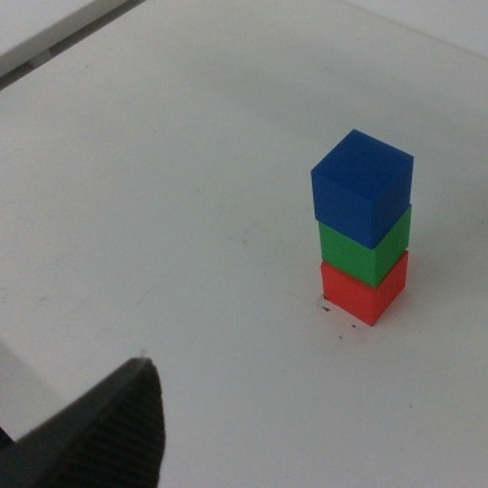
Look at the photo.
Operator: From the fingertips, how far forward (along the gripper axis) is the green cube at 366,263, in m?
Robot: Around 0.302 m to go.
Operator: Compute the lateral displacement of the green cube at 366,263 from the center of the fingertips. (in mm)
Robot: That's 29 mm to the right.
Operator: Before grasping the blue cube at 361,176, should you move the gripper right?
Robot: Yes.
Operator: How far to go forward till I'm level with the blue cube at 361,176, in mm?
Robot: Still 283 mm.
